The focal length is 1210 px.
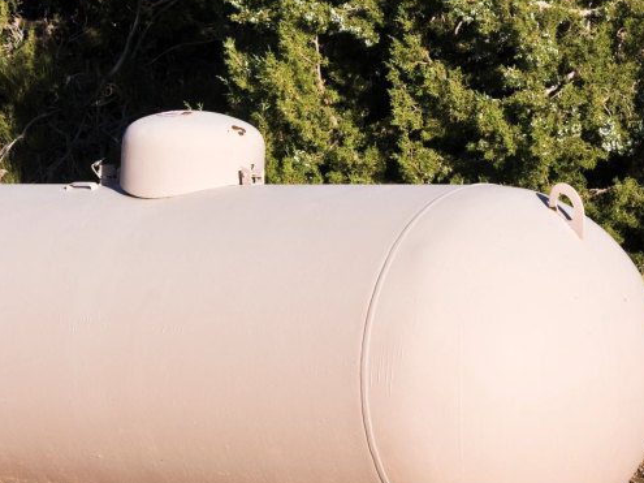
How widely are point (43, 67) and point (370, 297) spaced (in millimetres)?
10253

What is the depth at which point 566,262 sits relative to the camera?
5070mm

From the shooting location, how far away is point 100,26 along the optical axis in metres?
14.3

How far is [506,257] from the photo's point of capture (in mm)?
4946

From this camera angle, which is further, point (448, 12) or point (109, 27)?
point (109, 27)

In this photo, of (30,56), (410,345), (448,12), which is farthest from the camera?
(30,56)

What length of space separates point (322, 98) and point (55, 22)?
18.3ft

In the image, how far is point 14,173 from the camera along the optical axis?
1420 cm

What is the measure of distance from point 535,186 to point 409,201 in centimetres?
466

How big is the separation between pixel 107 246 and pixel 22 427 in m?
0.90

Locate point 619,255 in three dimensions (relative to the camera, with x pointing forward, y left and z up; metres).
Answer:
(5.44, -1.34, -0.06)

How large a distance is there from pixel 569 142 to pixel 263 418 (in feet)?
17.6

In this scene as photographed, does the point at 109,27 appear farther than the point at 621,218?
Yes

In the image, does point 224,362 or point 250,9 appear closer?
point 224,362

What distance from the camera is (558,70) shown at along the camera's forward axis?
9892mm

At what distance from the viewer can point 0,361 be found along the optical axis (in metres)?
5.48

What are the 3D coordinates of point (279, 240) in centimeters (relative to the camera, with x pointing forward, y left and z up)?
(524, 19, 1)

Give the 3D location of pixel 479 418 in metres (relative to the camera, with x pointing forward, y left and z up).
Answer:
(4.70, -0.61, -0.68)

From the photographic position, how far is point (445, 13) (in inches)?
385

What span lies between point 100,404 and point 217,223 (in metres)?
0.95

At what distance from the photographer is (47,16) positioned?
14798 mm

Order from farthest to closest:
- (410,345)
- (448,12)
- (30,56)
1. (30,56)
2. (448,12)
3. (410,345)

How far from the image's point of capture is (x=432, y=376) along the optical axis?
4703mm
